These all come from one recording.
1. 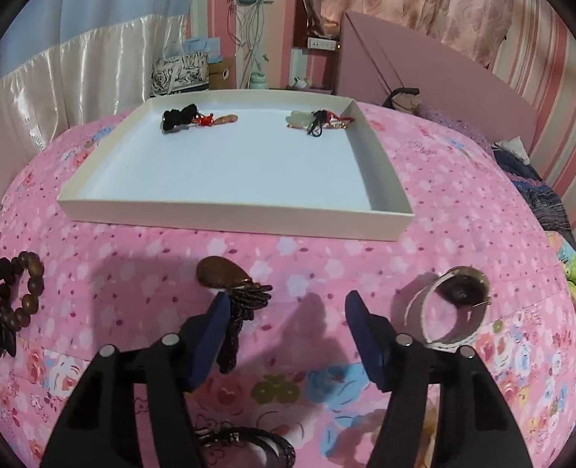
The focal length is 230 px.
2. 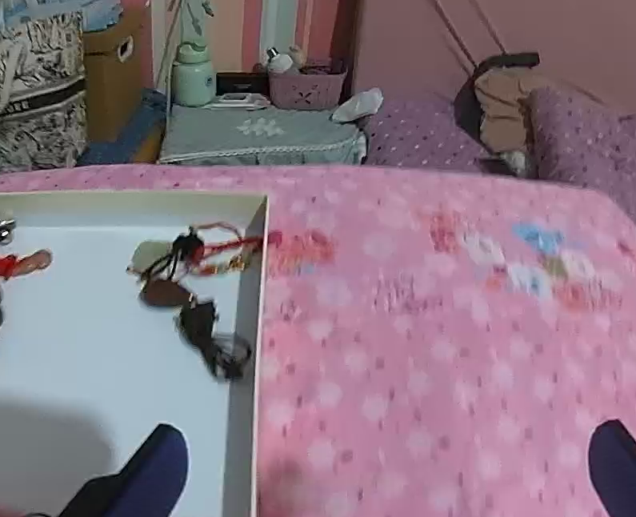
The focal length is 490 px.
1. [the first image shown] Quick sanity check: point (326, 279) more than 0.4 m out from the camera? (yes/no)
no
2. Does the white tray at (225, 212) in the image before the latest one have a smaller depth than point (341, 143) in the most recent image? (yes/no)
yes
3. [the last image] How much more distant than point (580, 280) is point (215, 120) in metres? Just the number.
0.827
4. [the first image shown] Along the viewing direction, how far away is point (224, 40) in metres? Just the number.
0.899
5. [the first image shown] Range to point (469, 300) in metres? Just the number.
0.146
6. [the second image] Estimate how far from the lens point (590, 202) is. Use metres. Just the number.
0.481
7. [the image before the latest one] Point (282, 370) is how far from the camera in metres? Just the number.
0.125
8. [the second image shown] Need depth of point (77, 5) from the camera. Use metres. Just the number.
0.956
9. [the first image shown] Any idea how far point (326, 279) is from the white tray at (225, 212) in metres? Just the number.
0.090
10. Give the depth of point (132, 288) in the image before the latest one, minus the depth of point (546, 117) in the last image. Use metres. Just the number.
-0.866
